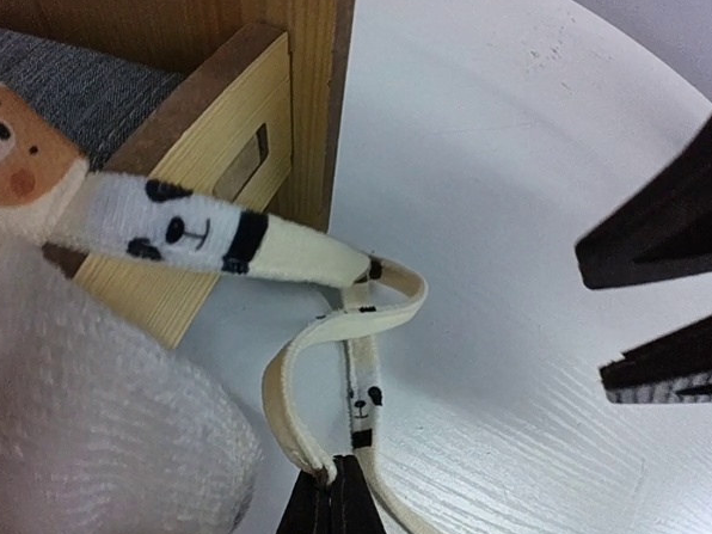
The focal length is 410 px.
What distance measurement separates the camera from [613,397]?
64 mm

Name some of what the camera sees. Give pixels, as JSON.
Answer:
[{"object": "cushion tie strap", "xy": [362, 398]}]

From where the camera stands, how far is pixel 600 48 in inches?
10.76

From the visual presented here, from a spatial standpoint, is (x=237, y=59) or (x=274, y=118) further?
(x=274, y=118)

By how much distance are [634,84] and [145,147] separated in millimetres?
360

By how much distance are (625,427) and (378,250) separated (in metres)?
0.141

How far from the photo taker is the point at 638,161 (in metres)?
0.218

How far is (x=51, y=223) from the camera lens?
0.049 metres

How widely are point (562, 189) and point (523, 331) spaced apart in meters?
0.087

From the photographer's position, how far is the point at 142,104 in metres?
0.084

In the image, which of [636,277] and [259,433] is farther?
[259,433]

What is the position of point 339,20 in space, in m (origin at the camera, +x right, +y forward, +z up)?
(-0.003, 0.071, 0.049)

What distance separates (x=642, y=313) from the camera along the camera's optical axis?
172mm

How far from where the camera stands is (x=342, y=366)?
148 mm

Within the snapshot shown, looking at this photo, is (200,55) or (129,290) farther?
(200,55)

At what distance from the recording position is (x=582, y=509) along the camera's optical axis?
0.132 m

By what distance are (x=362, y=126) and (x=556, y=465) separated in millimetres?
180

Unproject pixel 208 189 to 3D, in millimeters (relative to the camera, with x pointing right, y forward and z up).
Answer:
(-30, 79, 16)
